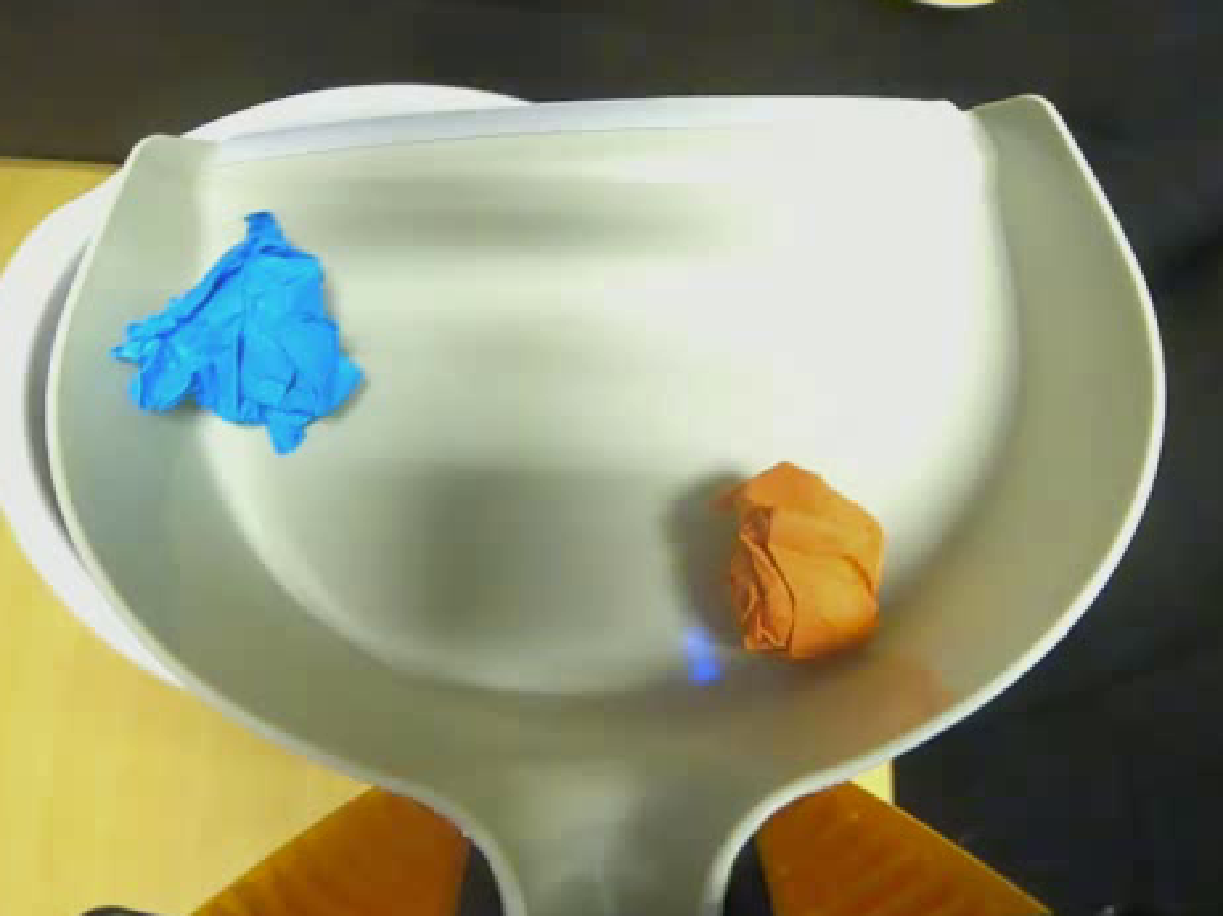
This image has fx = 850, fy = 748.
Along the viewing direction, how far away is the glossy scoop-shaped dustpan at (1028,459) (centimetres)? 14.9
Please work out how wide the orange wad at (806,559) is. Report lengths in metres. 0.029
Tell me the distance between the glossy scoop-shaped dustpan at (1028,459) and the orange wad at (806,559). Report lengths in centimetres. 5.0
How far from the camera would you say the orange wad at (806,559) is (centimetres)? 14.4
